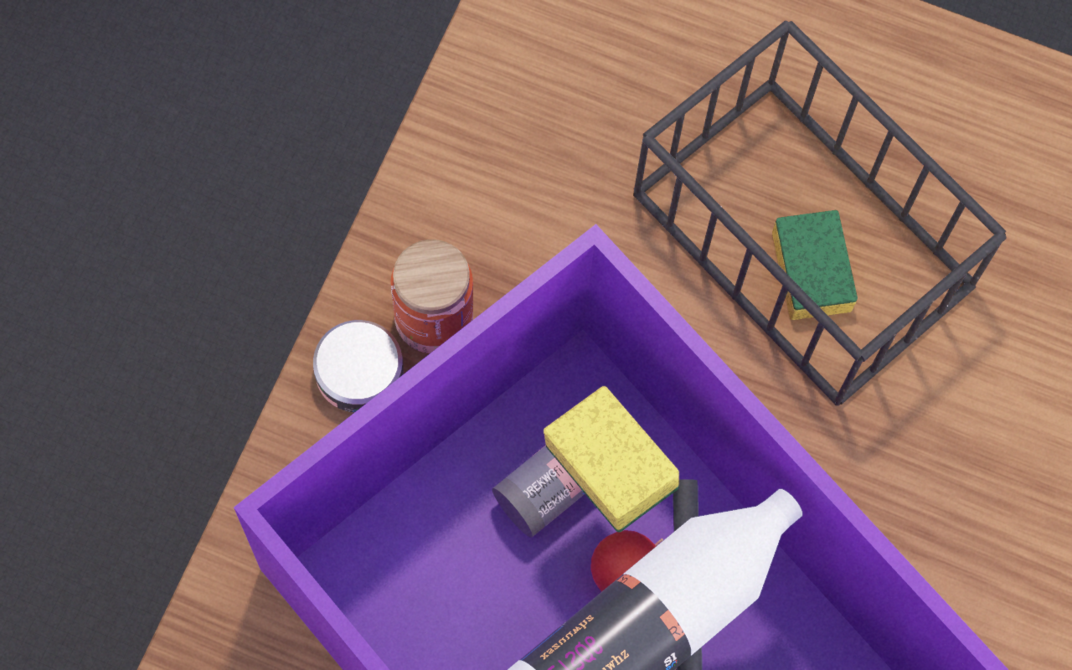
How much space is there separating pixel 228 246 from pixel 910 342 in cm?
128.7

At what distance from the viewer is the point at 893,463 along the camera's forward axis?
1968 millimetres

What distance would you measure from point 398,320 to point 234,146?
45.85 inches

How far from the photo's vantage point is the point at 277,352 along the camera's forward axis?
2.935 m

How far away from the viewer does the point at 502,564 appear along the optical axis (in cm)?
192.2

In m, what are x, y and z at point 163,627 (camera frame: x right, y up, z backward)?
(-0.344, -0.270, -1.897)

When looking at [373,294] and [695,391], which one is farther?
[373,294]

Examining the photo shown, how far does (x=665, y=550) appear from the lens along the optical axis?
1712 millimetres

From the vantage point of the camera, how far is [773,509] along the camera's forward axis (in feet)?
5.733

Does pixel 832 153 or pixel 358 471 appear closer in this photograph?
pixel 358 471

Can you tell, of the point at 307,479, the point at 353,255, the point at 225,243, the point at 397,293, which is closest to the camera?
the point at 307,479

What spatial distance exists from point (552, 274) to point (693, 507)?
0.237 metres

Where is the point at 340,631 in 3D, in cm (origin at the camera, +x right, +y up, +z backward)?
(-16.0, -24.2, -167.8)

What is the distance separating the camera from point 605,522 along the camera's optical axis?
1.938 m

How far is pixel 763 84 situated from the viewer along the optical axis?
2092mm

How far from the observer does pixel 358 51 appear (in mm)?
3102

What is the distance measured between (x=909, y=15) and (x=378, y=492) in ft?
2.447
